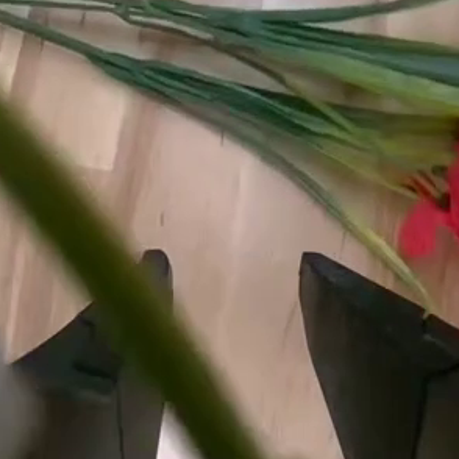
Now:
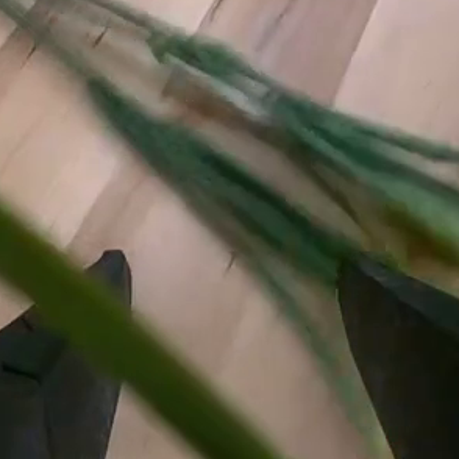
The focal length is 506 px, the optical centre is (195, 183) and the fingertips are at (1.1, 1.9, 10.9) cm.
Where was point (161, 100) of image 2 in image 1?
[140, 46]
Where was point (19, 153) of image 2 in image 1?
[59, 117]
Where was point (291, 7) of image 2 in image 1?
out of view
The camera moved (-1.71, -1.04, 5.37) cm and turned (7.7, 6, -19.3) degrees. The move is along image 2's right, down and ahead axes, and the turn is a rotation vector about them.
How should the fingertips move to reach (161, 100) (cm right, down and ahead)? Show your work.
Match in image 1: (140, 46)
Lens distortion: small
Corrected for the turn = (140, 46) rotated by (-7.7, -6, 19.3) degrees = (126, 96)
Disparity in x = 126 − 161 = -35 px
Pixels from centre = 126 − 195 = -69 px
Depth = (focal length × move right − pixels from centre × move ahead) / disparity = (506 × (-1.71) − (-69) × 5.37) / (-35) = (-865.26 − (-370.53)) / (-35) = -494.73 / (-35) = 14.1 cm
Right of the camera = (x − centre x) × depth / focal length = (161 − 195) × 14.1 / 506 = -0.9 cm
Down from the camera = (y − centre y) × depth / focal length = (100 − 183) × 14.1 / 506 = -2.3 cm
From the fingertips = (right, down, depth) − fingertips = (-0.9, -2.3, 14.1) − (1.1, 1.9, 10.9) = (-2.0, -4.2, 3.2) cm
Between the fingers? no
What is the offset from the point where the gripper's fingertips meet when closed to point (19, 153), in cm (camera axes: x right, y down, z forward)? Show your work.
Match in image 1: (59, 117)
Lens distortion: small
Corrected for the turn = (59, 117) rotated by (-7.7, -6, 19.3) degrees = (23, 132)
Disparity in y = 132 − 153 = -21 px
Pixels from centre = 132 − 183 = -51 px
Depth = (focal length × move down − pixels from centre × move ahead) / disparity = (506 × (-1.04) − (-51) × 5.37) / (-21) = (-526.24 − (-273.87)) / (-21) = -252.37 / (-21) = 12.0 cm
Right of the camera = (x − centre x) × depth / focal length = (19 − 195) × 12.0 / 506 = -4.2 cm
Down from the camera = (y − centre y) × depth / focal length = (153 − 183) × 12.0 / 506 = -0.7 cm
From the fingertips = (right, down, depth) − fingertips = (-4.2, -0.7, 12.0) − (1.1, 1.9, 10.9) = (-5.3, -2.6, 1.1) cm
Between the fingers? no
